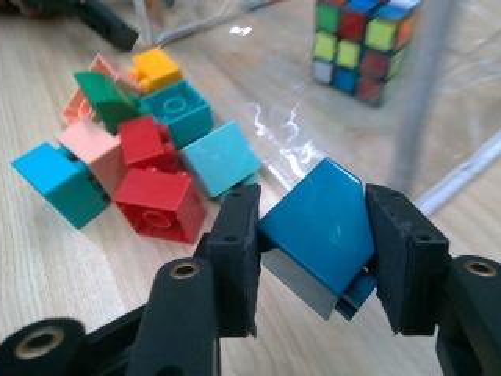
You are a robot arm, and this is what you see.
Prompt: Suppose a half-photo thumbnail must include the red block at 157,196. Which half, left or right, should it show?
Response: left

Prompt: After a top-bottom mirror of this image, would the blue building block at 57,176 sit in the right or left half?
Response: left

